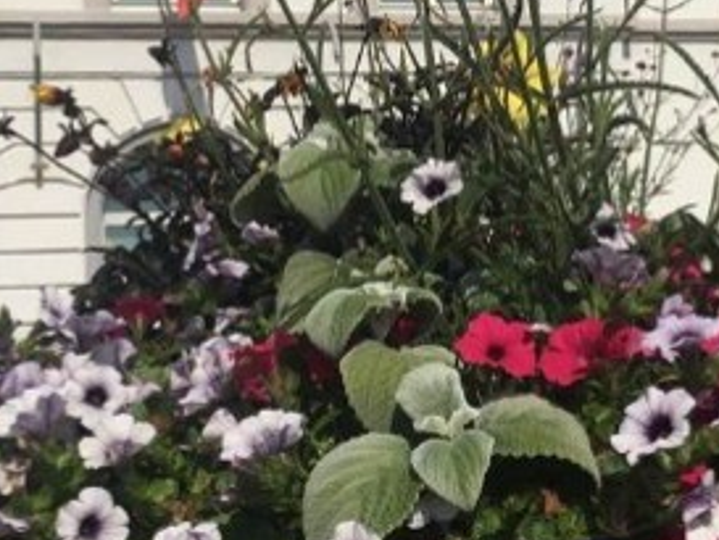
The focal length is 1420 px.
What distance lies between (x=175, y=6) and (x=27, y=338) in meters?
8.95

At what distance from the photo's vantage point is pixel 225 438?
173 cm

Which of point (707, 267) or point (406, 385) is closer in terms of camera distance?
point (406, 385)

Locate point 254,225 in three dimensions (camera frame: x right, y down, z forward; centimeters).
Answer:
(-17, -8, 238)

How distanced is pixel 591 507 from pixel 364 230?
0.77 meters

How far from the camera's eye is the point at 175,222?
261cm

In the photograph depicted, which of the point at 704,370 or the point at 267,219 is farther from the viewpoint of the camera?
the point at 267,219

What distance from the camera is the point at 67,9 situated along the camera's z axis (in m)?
10.5

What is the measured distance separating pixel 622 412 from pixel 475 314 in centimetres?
39

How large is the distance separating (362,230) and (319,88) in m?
0.25

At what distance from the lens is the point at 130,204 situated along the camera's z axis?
2659 millimetres

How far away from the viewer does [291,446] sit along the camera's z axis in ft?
5.76

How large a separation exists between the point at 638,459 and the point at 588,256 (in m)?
0.44

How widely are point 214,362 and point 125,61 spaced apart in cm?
873

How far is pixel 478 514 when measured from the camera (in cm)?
166

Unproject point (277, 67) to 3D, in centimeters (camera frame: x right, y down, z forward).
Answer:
(-59, -148, 1036)

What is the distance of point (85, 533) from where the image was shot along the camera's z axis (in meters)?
1.63

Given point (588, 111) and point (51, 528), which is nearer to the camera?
point (51, 528)

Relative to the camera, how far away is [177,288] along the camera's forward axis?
8.05ft

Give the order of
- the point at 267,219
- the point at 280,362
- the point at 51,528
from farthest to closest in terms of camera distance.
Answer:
the point at 267,219, the point at 280,362, the point at 51,528

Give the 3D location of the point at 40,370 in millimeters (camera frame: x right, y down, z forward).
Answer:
(-423, 132, 1925)

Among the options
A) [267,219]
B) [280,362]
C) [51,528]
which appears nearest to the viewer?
[51,528]

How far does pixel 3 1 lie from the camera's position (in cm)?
1045
